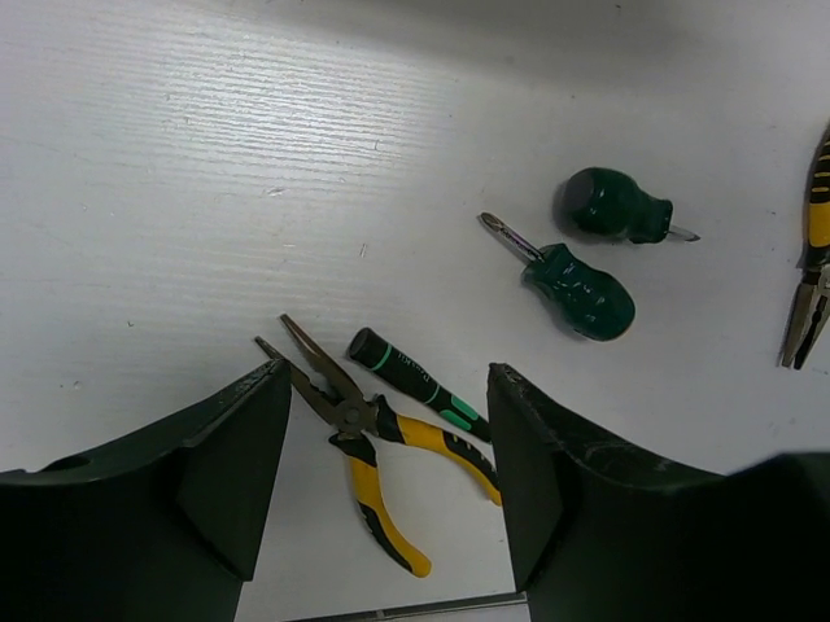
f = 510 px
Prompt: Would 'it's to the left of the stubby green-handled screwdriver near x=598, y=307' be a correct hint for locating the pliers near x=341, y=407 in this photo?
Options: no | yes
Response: yes

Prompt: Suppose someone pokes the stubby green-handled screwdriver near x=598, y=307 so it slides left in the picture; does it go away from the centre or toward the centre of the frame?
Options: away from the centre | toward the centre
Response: toward the centre

